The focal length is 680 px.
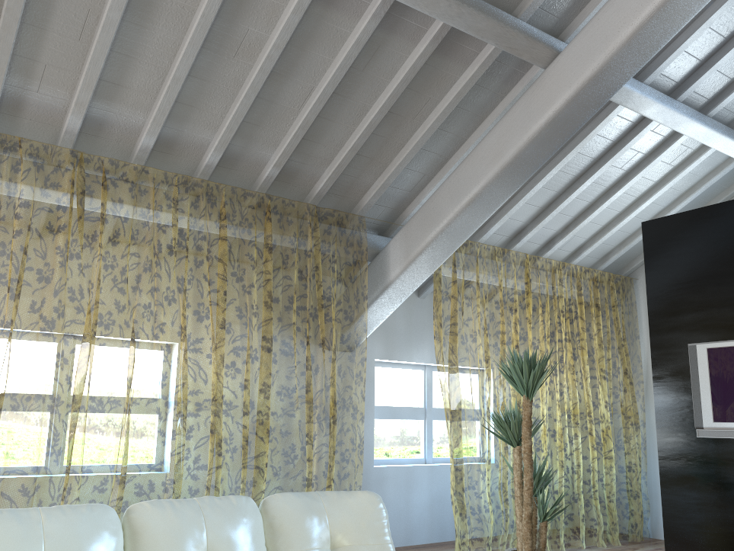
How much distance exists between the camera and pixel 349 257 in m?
10.6

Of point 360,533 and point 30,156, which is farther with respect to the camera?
point 30,156

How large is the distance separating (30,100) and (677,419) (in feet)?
15.3

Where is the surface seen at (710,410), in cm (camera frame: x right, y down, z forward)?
(232, 91, 458)

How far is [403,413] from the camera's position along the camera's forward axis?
248 inches

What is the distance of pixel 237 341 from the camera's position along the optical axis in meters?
9.82

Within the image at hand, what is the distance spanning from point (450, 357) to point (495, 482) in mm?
5185

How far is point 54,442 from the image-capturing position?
851 cm

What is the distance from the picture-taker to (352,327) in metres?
10.5

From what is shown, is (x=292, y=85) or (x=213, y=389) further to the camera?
(x=213, y=389)

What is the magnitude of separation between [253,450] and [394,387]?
12.0 feet

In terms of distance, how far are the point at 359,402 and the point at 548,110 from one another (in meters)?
6.71

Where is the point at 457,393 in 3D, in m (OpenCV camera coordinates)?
(2.99, 3.88, 22.22)

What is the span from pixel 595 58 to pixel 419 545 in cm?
426

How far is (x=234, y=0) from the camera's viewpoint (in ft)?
11.7

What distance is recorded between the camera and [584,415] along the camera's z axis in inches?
511

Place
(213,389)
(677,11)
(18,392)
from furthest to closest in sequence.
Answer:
(213,389)
(18,392)
(677,11)

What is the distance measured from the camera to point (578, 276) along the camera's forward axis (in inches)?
752

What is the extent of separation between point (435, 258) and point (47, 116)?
272cm

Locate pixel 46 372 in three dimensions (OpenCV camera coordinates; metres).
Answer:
(-4.03, 1.22, 8.46)

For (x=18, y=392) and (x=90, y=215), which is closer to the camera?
(x=18, y=392)

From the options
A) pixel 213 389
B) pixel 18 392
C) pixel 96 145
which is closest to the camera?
pixel 96 145

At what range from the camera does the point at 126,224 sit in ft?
31.6
